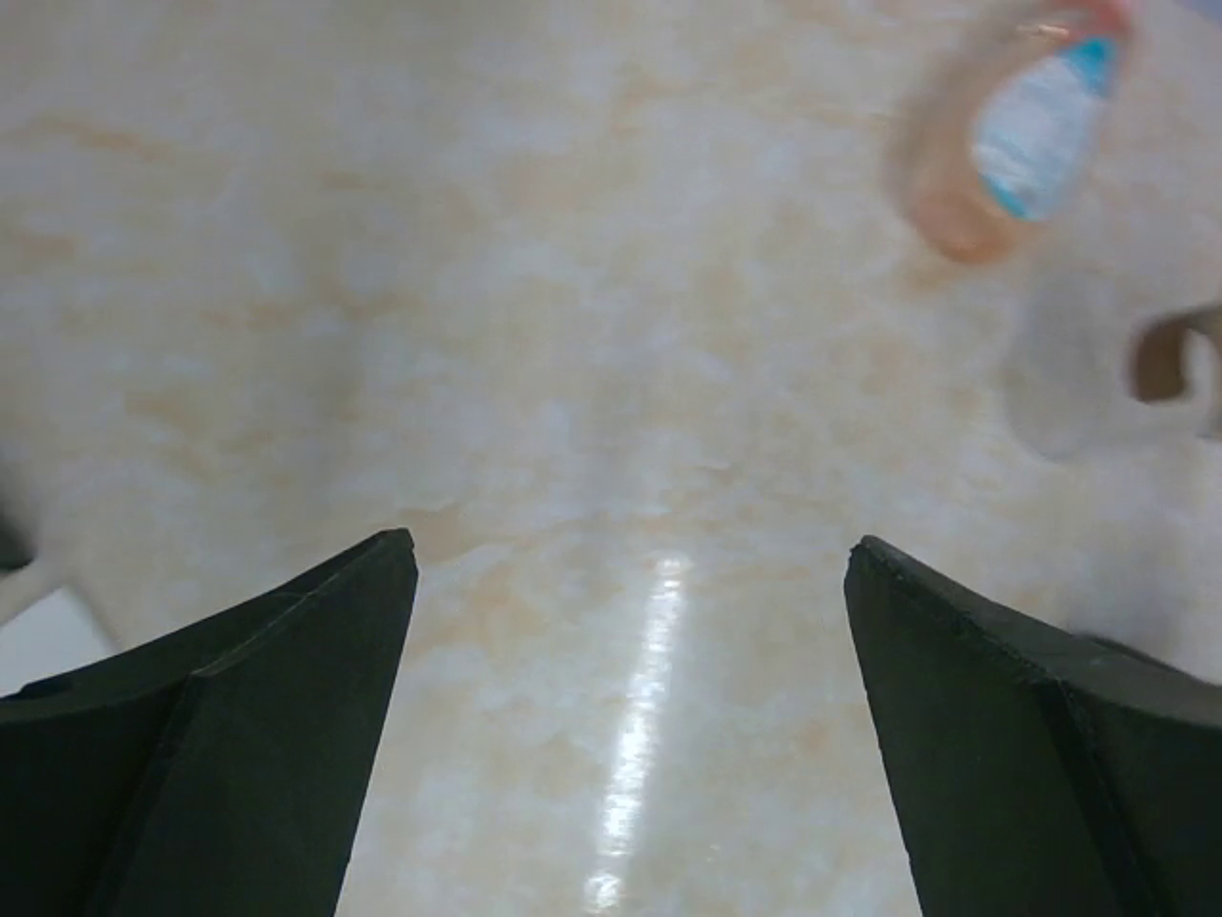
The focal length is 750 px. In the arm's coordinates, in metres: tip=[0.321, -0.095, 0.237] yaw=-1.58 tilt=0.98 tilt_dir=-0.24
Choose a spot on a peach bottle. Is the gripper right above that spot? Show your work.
Peach bottle: at (1003, 151)
Where the gripper would land: (480, 532)
Gap right in the image ~ 0.264 m
Gap up in the image ~ 0.200 m
Image right, in the arm's axes = (cos(yaw), sin(yaw)) = (cos(-1.58), sin(-1.58)) = (-0.009, -1.000)
Image up, in the arm's axes = (-sin(yaw), cos(yaw)) = (1.000, -0.009)
Move = gap right * image right + gap up * image up = 0.264 * (-0.009, -1.000) + 0.200 * (1.000, -0.009) = (0.198, -0.266) m
New position = tip + move = (0.321, -0.095) + (0.198, -0.266) = (0.519, -0.361) m
Distance to move = sqrt(0.198**2 + (-0.266)**2) = 0.332 m
Lined up (within 0.02 m)? 0.332 >= 0.02, so no
